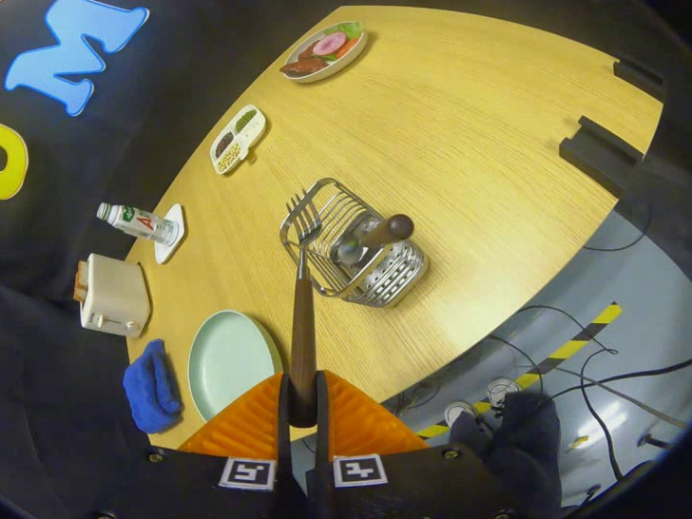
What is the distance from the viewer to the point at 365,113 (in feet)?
1.244

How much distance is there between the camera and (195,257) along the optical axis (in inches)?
20.45

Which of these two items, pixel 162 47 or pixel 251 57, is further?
pixel 251 57

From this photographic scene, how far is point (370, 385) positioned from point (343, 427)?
0.641 feet

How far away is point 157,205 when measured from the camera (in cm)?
72.1

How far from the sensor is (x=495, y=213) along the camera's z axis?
10.06 inches

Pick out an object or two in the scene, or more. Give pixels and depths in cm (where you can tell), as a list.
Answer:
- fork [301, 299]: 16.7 cm
- wire cutlery holder [354, 257]

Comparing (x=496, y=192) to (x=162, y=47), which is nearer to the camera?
(x=496, y=192)

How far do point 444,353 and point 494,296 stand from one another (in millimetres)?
69

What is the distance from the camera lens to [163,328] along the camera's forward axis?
1.716 feet

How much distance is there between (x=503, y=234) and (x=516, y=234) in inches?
0.49

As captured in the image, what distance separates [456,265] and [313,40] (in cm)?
60.0

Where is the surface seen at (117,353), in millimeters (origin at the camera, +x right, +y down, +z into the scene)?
(-682, 338, 722)

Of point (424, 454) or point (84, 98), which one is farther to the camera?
point (84, 98)

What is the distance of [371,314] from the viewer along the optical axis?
30.0 cm

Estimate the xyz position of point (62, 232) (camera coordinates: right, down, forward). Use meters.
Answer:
(-0.766, -0.083, 0.586)

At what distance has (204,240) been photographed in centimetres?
51.6

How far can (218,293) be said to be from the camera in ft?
1.475
